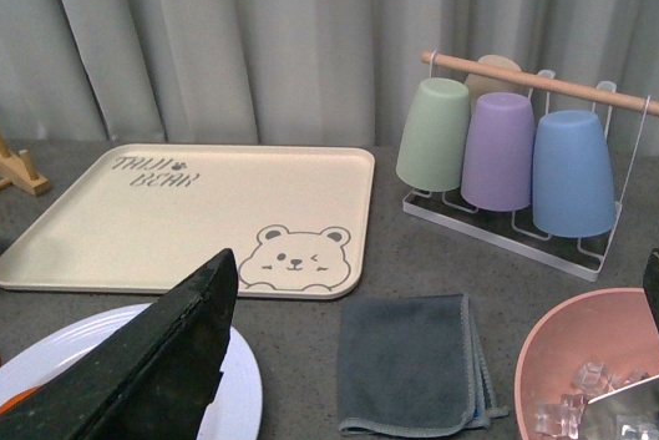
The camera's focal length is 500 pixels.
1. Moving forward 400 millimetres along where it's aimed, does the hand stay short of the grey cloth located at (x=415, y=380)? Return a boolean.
false
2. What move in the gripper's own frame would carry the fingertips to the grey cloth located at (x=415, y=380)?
right: 13 millimetres / down: 293 millimetres / forward: 178 millimetres
